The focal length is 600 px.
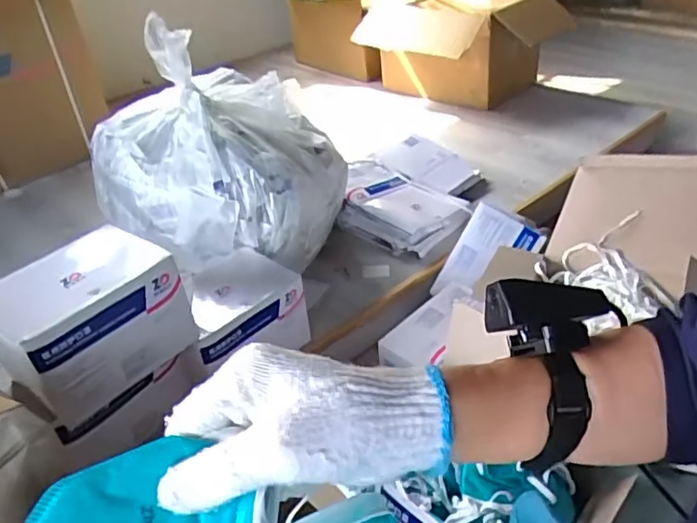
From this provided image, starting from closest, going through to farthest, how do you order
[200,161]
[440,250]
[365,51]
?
[200,161]
[440,250]
[365,51]

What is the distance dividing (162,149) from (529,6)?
5.293 ft

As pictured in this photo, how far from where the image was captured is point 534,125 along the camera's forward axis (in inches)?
81.52

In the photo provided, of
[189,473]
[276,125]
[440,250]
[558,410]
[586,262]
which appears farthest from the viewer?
[440,250]

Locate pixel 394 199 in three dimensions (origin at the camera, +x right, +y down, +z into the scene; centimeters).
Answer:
(11.9, -16.0, 155.2)

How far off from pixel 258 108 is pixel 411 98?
1067 mm

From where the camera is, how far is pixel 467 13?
221.2 cm

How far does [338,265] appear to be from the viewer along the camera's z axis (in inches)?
56.68

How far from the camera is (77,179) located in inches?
70.01

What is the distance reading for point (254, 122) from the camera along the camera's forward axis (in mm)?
1253

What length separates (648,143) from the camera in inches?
83.45

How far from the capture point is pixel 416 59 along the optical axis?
2.084 meters

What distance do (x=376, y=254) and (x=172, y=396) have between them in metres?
0.585

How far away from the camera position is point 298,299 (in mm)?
1163

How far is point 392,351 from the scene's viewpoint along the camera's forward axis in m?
1.139

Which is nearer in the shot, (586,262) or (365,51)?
(586,262)

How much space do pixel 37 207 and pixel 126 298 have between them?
98.9 cm

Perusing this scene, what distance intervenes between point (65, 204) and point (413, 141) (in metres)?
1.017

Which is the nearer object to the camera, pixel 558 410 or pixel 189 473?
pixel 189 473

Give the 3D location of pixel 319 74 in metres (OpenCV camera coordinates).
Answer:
(-0.104, -0.680, 2.237)

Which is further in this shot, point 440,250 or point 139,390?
point 440,250

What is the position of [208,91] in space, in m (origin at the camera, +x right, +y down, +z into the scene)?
(-0.293, -0.356, 1.302)

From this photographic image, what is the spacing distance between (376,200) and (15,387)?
2.911 feet
